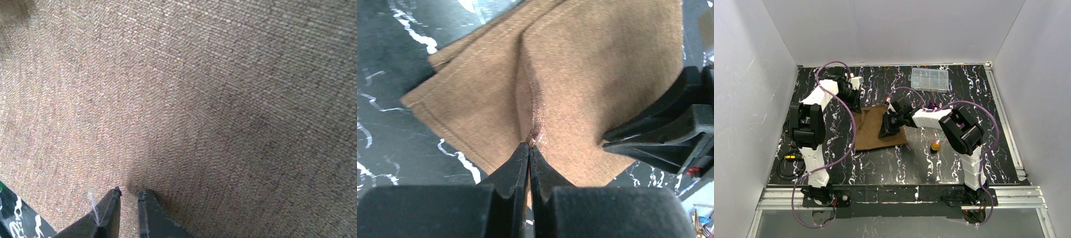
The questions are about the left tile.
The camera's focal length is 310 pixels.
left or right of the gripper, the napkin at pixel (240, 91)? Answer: Right, that's it.
